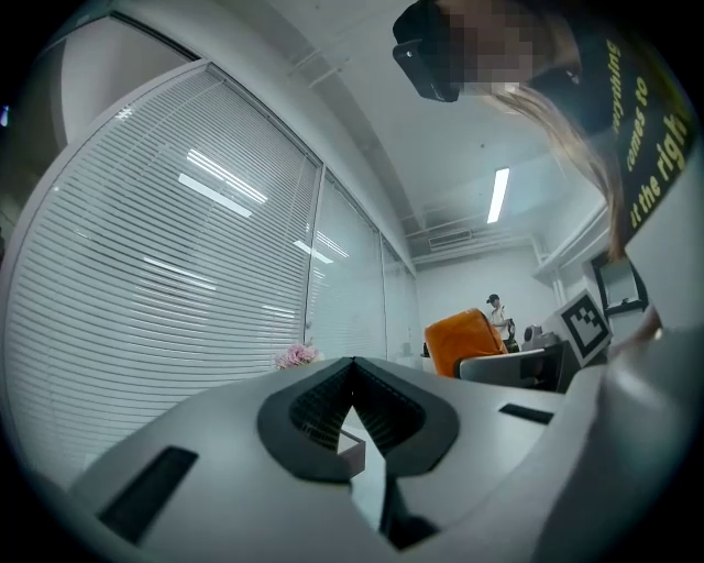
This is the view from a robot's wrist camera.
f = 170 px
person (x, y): x=495, y=313
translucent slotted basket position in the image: no translucent slotted basket in this image
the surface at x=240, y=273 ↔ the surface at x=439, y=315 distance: 3.73 m
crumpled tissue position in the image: not in the image
